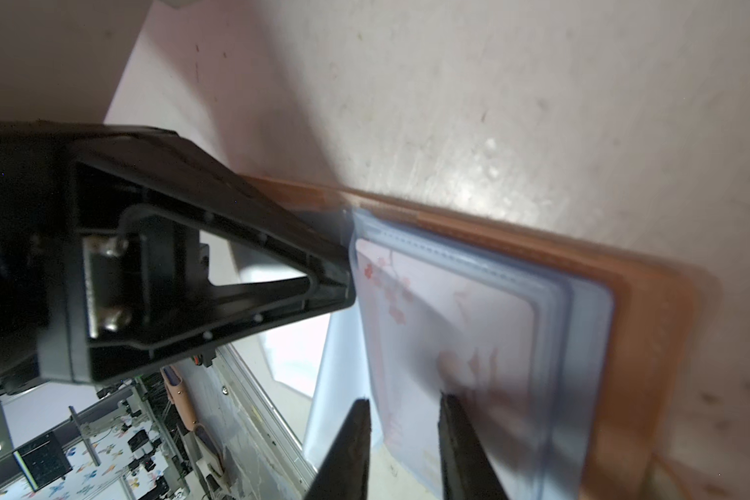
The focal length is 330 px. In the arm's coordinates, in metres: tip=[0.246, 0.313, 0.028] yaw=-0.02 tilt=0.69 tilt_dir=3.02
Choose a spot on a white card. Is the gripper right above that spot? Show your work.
White card: at (462, 321)
Where the gripper would land: (436, 387)
Gap right in the picture ≈ 0.007 m
Gap up in the picture ≈ 0.028 m
Picture right, in the arm's axes = (cos(yaw), sin(yaw)) = (cos(-0.02), sin(-0.02)) = (1.000, -0.020)
Picture up, in the arm's axes = (-sin(yaw), cos(yaw)) = (0.020, 1.000)
Move = gap right · picture right + gap up · picture up = 0.007 · (1.000, -0.020) + 0.028 · (0.020, 1.000) = (0.008, 0.028) m
Target = tip + move = (0.246, 0.313) + (0.008, 0.028) = (0.254, 0.341) m
Distance to move = √(0.008² + 0.028²) = 0.029 m
Lined up (within 0.02 m)? 0.029 ≥ 0.02, so no
